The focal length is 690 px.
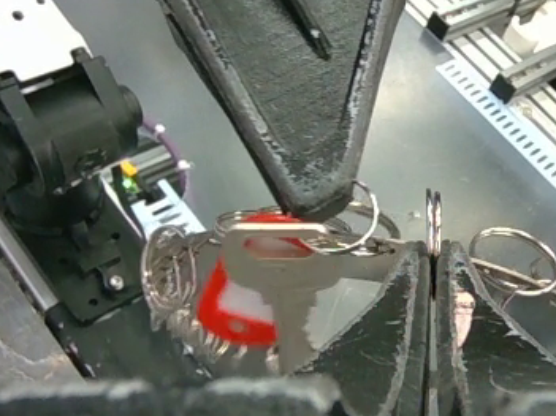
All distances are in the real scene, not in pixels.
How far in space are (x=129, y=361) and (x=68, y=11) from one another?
1.174 ft

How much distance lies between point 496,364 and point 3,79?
1.374 feet

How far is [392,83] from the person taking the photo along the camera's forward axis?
2.404ft

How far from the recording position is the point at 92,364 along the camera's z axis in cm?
51.7

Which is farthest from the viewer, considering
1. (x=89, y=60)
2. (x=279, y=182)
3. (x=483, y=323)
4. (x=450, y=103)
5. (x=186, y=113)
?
(x=450, y=103)

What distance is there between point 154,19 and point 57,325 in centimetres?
33.1

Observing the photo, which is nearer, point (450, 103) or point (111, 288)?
point (111, 288)

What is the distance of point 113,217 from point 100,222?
10 mm

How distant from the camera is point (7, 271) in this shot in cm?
54.6

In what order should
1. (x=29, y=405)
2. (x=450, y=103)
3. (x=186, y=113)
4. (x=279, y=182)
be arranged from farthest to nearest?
(x=450, y=103) → (x=186, y=113) → (x=279, y=182) → (x=29, y=405)

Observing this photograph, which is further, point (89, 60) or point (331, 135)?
point (89, 60)

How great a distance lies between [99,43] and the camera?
686 millimetres

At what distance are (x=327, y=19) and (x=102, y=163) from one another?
1.124 ft

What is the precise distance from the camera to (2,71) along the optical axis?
0.443m

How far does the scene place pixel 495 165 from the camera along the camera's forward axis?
691 millimetres

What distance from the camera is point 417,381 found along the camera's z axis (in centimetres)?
7.9

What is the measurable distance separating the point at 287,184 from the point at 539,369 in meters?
0.077

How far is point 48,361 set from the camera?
0.514m

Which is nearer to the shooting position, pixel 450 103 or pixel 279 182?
pixel 279 182

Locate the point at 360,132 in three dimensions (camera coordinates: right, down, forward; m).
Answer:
(0.018, -0.016, 0.148)

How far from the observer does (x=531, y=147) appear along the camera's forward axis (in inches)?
28.32

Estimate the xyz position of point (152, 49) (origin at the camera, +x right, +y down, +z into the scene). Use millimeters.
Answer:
(-116, -153, 696)

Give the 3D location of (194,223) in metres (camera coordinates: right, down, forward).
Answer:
(-0.064, 0.012, 0.592)
